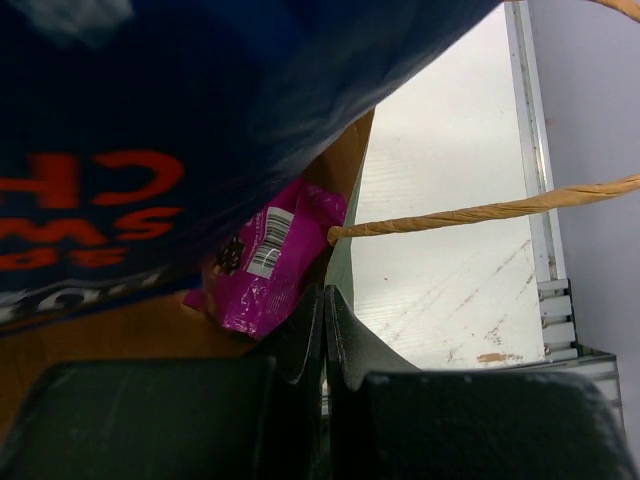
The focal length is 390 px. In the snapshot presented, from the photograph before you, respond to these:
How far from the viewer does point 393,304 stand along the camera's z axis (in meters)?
0.41

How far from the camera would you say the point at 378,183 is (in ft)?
1.35

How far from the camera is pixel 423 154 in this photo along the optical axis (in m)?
0.41

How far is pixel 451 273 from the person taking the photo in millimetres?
416

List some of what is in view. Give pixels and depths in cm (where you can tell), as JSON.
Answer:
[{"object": "cord handle", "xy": [481, 212]}, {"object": "magenta pack", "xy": [269, 259], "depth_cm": 25.2}]

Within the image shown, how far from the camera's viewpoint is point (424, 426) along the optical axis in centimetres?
3.1

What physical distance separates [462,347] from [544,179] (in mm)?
214

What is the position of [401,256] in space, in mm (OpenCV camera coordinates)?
(77, 11, 413)

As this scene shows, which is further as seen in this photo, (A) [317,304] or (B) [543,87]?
(B) [543,87]

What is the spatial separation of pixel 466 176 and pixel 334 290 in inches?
12.94

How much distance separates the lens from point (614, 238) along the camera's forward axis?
391mm

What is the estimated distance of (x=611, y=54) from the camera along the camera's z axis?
1.207 ft

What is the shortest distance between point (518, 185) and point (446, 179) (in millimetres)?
80

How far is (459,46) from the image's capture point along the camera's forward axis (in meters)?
0.42

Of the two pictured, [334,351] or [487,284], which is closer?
[334,351]

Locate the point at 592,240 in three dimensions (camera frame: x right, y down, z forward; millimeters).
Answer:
(282, -6, 415)

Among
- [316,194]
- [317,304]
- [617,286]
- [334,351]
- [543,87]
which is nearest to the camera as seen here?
[334,351]

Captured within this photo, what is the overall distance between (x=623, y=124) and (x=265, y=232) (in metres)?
0.35
